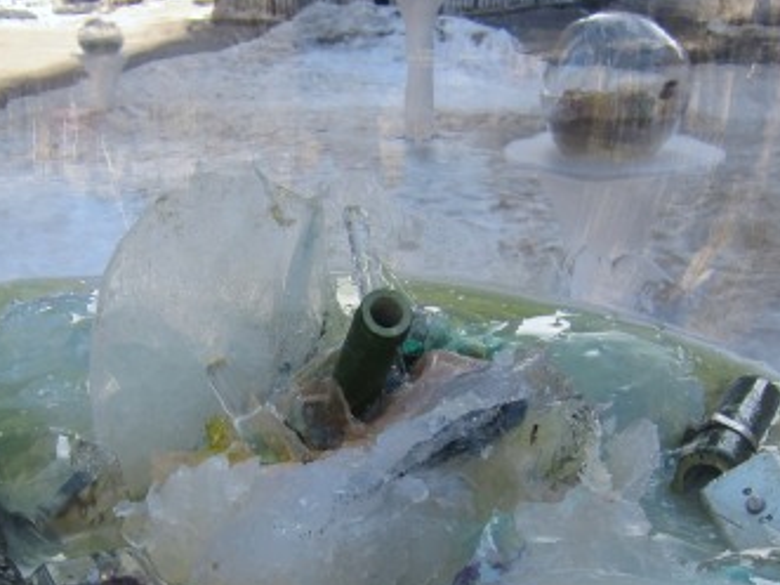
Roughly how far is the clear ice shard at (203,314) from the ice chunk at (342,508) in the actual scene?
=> about 118 mm
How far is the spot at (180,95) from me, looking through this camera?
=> about 934 mm
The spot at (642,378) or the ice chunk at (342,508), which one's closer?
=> the ice chunk at (342,508)
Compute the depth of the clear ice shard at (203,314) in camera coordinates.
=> about 641 mm
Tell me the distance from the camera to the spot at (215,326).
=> about 639 mm
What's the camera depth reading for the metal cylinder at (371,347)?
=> about 591 mm
